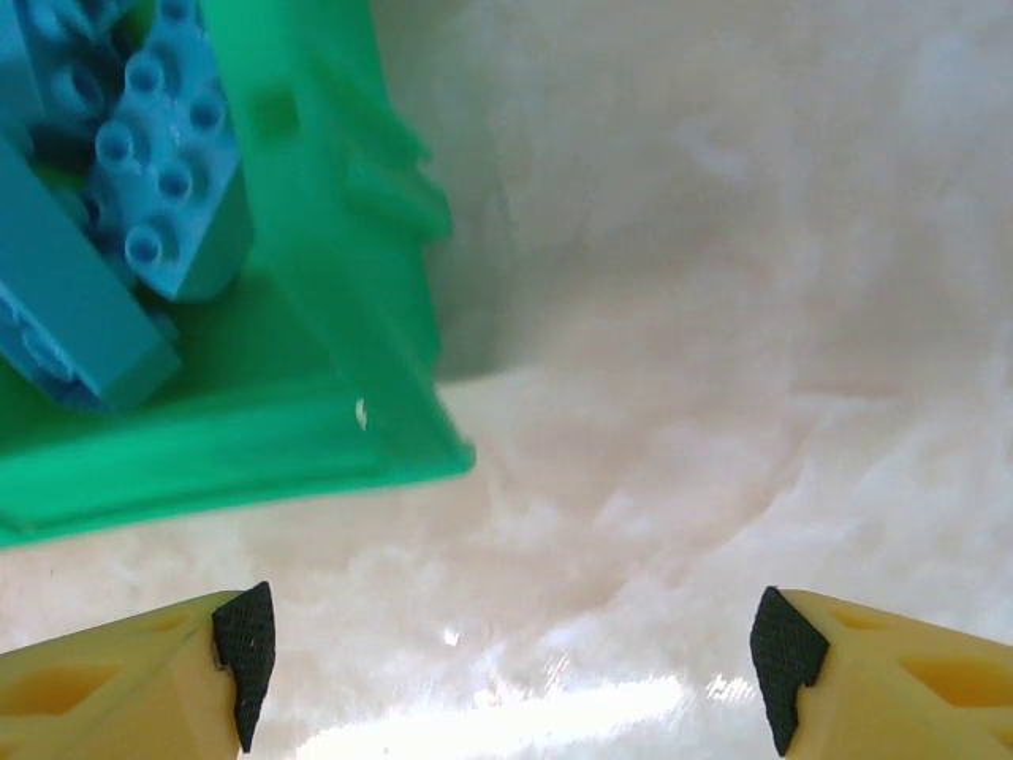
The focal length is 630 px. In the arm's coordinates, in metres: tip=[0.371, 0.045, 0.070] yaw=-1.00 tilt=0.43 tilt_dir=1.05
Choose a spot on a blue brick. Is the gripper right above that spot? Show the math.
Blue brick: at (166, 189)
Spot straight below the gripper: (559, 514)
Gap right in the image: about -0.085 m
Gap up in the image: about 0.076 m
Image right, in the arm's axes = (cos(yaw), sin(yaw)) = (cos(-1.00), sin(-1.00)) = (0.540, -0.841)
Image up, in the arm's axes = (-sin(yaw), cos(yaw)) = (0.841, 0.540)
Move = gap right * image right + gap up * image up = -0.085 * (0.540, -0.841) + 0.076 * (0.841, 0.540) = (0.018, 0.113) m
Target = tip + move = (0.371, 0.045) + (0.018, 0.113) = (0.389, 0.158) m
Length of the move = sqrt(0.018^2 + 0.113^2) = 0.114 m
Lined up (within 0.02 m)? 0.114 >= 0.02, so no
